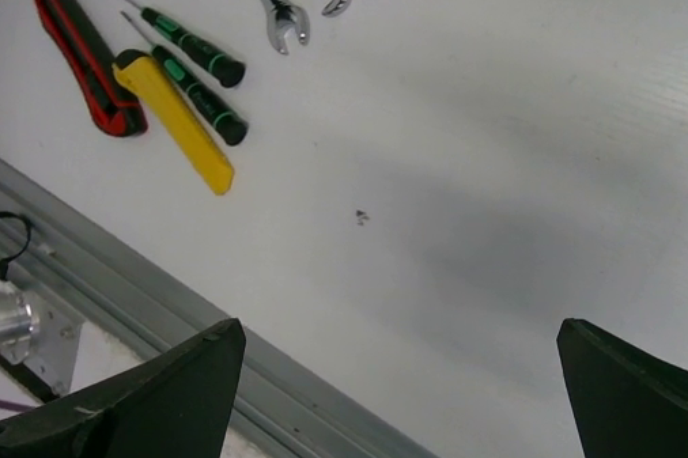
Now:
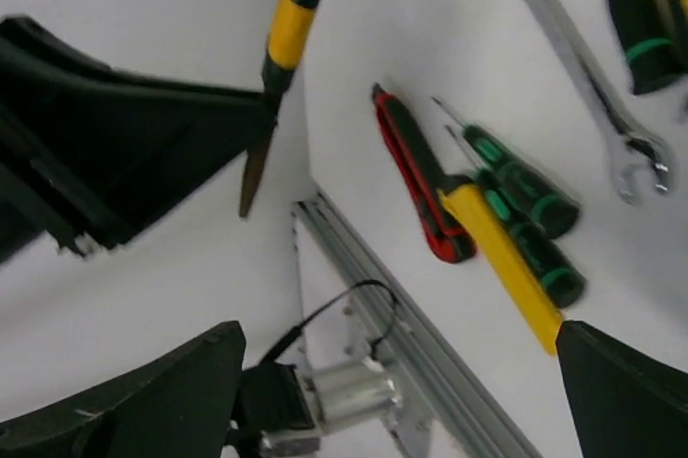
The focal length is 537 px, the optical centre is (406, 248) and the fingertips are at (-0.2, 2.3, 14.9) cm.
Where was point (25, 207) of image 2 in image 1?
out of view
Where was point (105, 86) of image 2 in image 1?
out of view
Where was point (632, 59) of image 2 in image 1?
out of view
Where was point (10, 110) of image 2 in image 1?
out of view
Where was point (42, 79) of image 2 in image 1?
out of view
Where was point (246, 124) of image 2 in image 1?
out of view
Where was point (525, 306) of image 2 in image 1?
[196, 156]
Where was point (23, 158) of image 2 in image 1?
out of view
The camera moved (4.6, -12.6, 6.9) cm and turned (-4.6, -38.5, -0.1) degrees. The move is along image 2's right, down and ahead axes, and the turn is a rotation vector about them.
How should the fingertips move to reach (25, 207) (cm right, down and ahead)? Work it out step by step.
Match in image 1: out of view, so can't triangulate
Depth by eye: about 20.9 cm
Right of the camera: about -15.1 cm
Down from the camera: about -1.6 cm
From the fingertips = (right, down, depth) - fingertips = (-15.1, -1.6, 20.9) - (-0.2, 2.3, 14.9) = (-14.9, -3.9, 6.0) cm
Between the fingers? no
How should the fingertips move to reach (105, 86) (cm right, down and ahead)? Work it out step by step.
Match in image 1: out of view, so can't triangulate
Depth by eye: about 21.2 cm
Right of the camera: about -12.0 cm
Down from the camera: about -6.5 cm
From the fingertips = (right, down, depth) - fingertips = (-12.0, -6.5, 21.2) - (-0.2, 2.3, 14.9) = (-11.8, -8.8, 6.3) cm
Between the fingers? no
